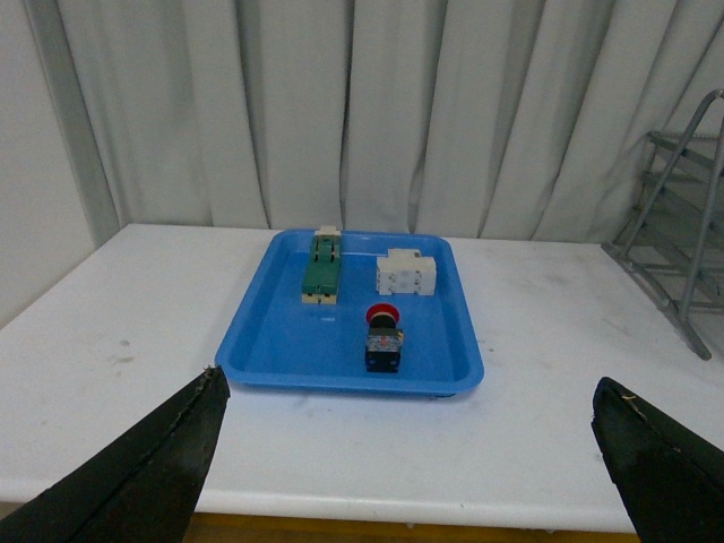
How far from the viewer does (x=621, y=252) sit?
0.701m

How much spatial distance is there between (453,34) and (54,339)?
0.603 metres

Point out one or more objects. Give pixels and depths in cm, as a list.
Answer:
- blue tray (266, 341): 51.9 cm

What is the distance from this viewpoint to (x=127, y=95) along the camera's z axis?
2.059 ft

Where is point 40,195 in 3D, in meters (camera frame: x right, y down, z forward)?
(-0.422, -0.110, 0.587)

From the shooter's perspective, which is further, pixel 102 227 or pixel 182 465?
pixel 102 227

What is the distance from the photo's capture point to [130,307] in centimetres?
56.8

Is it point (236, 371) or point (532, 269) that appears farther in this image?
point (532, 269)

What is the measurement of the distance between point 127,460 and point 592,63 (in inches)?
28.11

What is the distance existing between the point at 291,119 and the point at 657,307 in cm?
56.8

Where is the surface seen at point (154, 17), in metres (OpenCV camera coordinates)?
(-0.265, -0.334, 0.572)

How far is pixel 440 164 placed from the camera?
0.673 meters

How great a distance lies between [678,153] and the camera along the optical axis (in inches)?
22.69

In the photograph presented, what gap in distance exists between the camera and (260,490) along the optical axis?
1.182 feet

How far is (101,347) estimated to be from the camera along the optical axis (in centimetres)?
50.1

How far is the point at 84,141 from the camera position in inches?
25.66

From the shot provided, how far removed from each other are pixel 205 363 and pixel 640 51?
65.7 cm

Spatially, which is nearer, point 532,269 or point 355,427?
point 355,427
